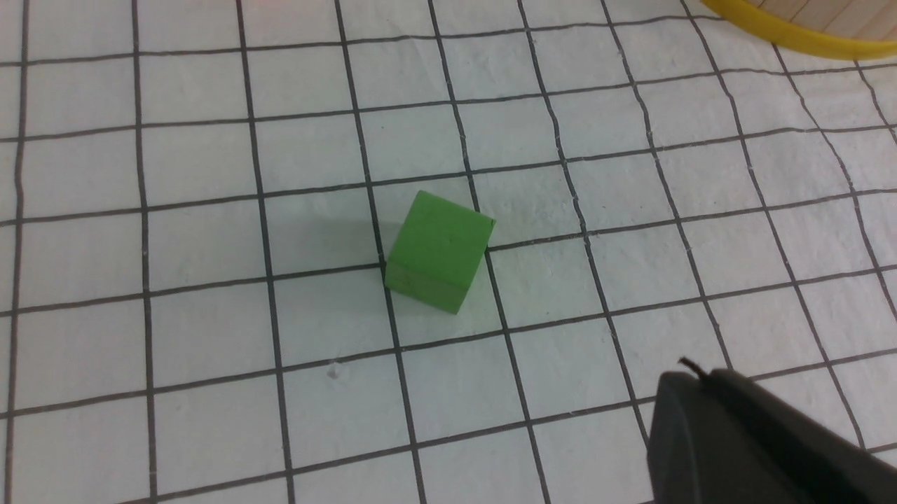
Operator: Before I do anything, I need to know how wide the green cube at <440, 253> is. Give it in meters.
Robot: 0.035 meters
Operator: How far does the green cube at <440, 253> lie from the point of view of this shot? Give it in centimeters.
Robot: 25.1 centimeters from the camera.
